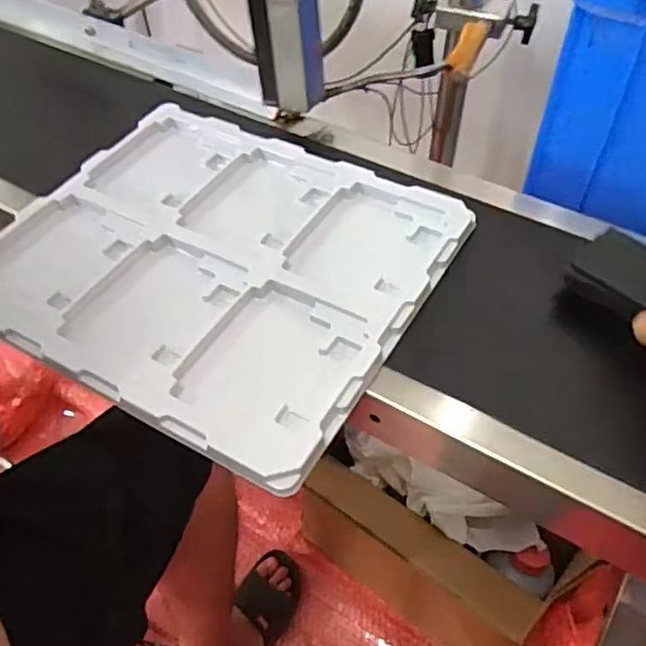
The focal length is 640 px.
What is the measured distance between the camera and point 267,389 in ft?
1.354

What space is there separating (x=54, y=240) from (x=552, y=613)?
0.843 metres

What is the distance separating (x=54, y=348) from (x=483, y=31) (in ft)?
1.914

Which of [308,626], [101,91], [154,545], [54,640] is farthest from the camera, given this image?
[308,626]

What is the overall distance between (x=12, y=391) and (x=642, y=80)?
114.1 centimetres

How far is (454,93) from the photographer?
845 millimetres

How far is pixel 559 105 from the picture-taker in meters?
0.644

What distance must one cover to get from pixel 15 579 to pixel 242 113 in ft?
1.514

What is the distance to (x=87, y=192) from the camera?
53.7 cm

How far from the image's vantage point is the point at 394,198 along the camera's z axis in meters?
0.526

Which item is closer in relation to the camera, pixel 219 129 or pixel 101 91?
pixel 219 129

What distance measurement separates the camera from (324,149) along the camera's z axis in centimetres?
56.7

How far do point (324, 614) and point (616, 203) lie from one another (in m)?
0.752

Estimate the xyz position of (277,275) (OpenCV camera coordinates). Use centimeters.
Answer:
(-3.3, -3.5, 47.2)

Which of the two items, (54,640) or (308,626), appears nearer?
(54,640)

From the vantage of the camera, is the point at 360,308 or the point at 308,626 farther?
the point at 308,626

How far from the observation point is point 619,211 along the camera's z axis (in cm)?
67.0

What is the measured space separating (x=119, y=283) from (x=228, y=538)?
1.552 feet

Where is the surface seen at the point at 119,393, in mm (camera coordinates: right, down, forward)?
(-129, 45, 404)

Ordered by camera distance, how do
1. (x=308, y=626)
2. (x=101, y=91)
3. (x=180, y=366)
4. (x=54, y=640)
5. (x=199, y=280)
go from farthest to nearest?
(x=308, y=626), (x=101, y=91), (x=54, y=640), (x=199, y=280), (x=180, y=366)

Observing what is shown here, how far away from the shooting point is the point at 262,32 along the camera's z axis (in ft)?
1.742

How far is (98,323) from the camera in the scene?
0.448 meters

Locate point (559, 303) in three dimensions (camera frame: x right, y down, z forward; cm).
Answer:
(17.8, -1.4, 48.5)
